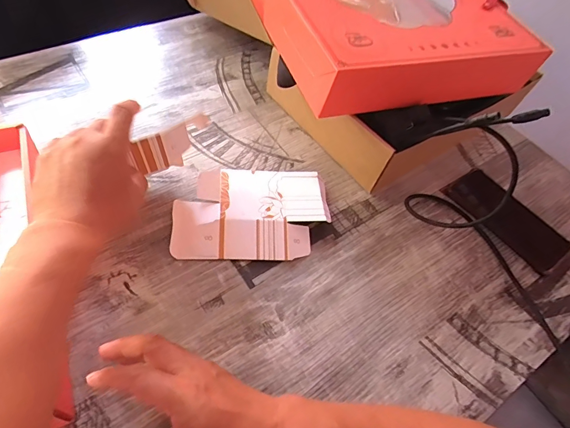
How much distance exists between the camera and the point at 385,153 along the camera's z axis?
48.6 cm

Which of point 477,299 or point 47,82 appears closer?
point 477,299

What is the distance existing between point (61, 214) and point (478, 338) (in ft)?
1.497

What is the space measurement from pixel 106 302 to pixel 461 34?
541 mm

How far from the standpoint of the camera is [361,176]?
0.541 m

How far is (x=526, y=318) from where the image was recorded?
47.9 centimetres

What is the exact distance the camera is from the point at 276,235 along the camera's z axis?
46.8cm

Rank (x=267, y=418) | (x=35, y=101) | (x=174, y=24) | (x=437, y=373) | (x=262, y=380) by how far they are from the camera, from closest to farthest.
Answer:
(x=267, y=418) → (x=262, y=380) → (x=437, y=373) → (x=35, y=101) → (x=174, y=24)

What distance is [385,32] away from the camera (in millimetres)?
473

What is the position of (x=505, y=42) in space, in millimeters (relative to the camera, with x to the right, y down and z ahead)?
(310, -242, 565)

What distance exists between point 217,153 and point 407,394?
15.00 inches

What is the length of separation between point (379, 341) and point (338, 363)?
0.056 m

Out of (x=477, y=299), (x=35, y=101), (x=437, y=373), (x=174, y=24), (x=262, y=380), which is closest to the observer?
(x=262, y=380)

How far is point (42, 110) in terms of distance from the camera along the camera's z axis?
540 millimetres

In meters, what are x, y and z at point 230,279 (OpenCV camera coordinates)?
(-0.064, 0.077, 0.437)

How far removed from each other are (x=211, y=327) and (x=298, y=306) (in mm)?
100

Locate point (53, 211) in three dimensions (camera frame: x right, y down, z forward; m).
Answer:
(-0.189, -0.002, 0.292)

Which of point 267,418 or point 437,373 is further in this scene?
point 437,373

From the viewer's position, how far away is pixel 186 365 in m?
0.306

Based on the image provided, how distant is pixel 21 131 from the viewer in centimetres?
42.7

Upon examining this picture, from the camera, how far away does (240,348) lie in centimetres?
39.5

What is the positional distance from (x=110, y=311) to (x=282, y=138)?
0.346m

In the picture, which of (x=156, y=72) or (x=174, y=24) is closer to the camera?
(x=156, y=72)
